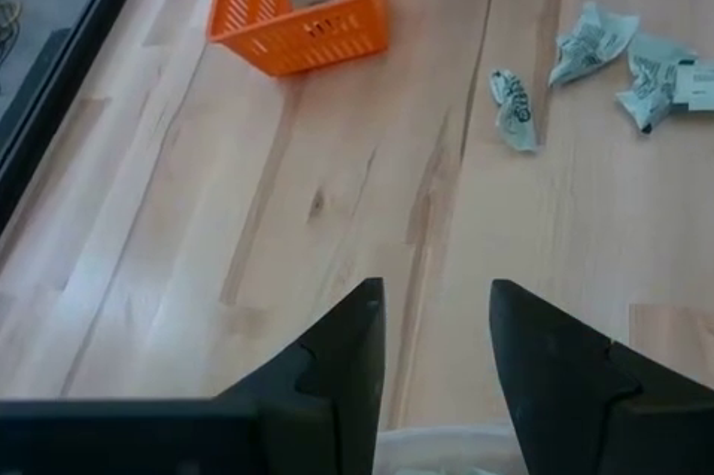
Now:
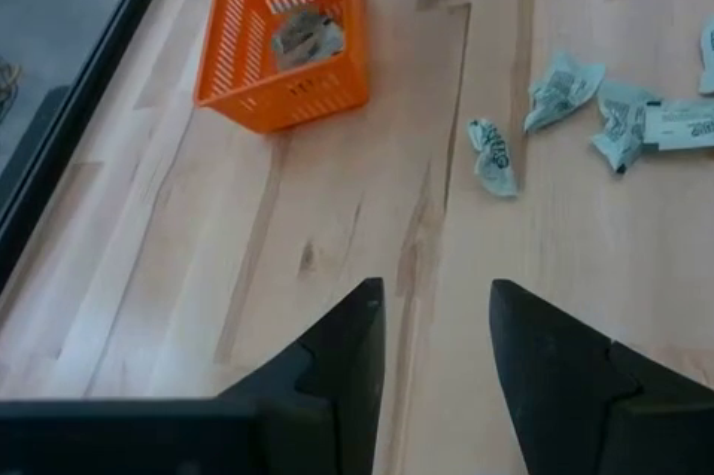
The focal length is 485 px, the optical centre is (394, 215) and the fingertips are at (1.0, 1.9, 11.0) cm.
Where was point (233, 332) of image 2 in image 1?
[239, 275]
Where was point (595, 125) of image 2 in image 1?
[623, 82]
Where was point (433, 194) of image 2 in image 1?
[449, 145]
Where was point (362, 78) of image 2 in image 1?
[383, 22]
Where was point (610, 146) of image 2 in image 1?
[637, 104]
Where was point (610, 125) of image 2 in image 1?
[639, 83]
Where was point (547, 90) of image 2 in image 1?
[575, 43]
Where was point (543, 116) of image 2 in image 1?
[569, 70]
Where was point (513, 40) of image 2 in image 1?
out of view
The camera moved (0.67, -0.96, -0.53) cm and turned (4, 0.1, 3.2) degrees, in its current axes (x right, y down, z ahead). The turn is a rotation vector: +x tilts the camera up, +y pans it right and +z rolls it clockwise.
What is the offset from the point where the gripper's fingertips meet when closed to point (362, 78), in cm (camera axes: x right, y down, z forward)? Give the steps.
In image 1: (383, 22)
Lens distortion: small
With the camera's turn undone = (383, 22) rotated by (-4, -0.1, -3.2) degrees = (373, 61)
Shift in y = 61 − 78 = -17 px
Pixels from centre = 61 − 215 = -154 px
Depth = (focal length × move down − pixels from centre × move ahead) / shift = (485 × (-0.96) − (-154) × (-0.53)) / (-17) = (-465.6 − 81.62) / (-17) = -547.22 / (-17) = 32.2 cm
Right of the camera = (x − centre x) × depth / focal length = (362 − 394) × 32.2 / 485 = -2.1 cm
Down from the camera = (y − centre y) × depth / focal length = (78 − 215) × 32.2 / 485 = -9.1 cm
From the fingertips = (right, down, depth) − fingertips = (-2.1, -9.1, 32.2) − (1.0, 1.9, 11.0) = (-3.1, -11.0, 21.2) cm
Between the fingers? no
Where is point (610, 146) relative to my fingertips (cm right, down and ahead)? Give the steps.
In image 1: (637, 104)
Lens distortion: small
With the camera's turn undone = (637, 104) rotated by (-4, -0.1, -3.2) degrees = (627, 126)
Shift in y = 126 − 146 = -20 px
Pixels from centre = 126 − 215 = -89 px
Depth = (focal length × move down − pixels from centre × move ahead) / shift = (485 × (-0.96) − (-89) × (-0.53)) / (-20) = (-465.6 − 47.17) / (-20) = -512.77 / (-20) = 25.6 cm
Right of the camera = (x − centre x) × depth / focal length = (610 − 394) × 25.6 / 485 = 11.4 cm
Down from the camera = (y − centre y) × depth / focal length = (146 − 215) × 25.6 / 485 = -3.6 cm
From the fingertips = (right, down, depth) − fingertips = (11.4, -3.6, 25.6) − (1.0, 1.9, 11.0) = (10.4, -5.5, 14.6) cm
Between the fingers? no
